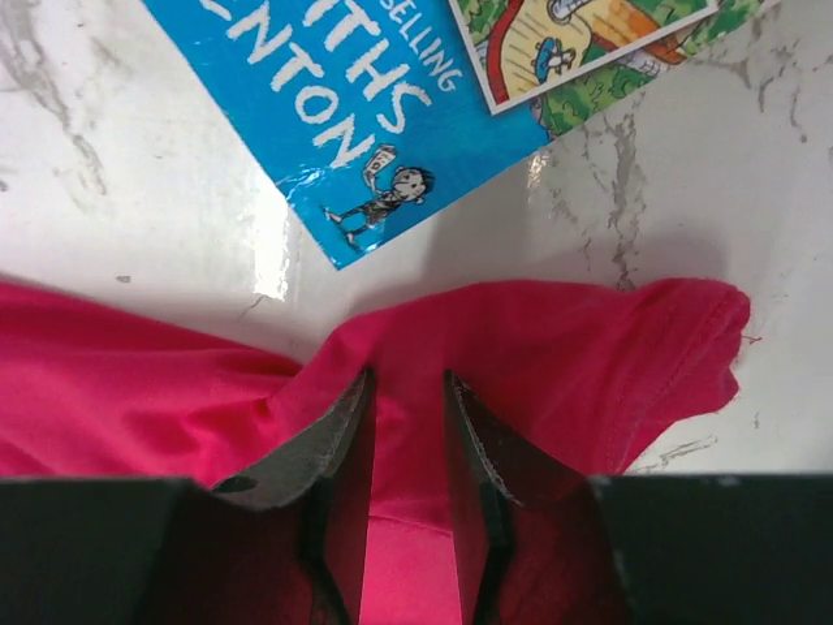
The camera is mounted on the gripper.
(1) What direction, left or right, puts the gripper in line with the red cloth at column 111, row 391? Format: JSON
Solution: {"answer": "left"}
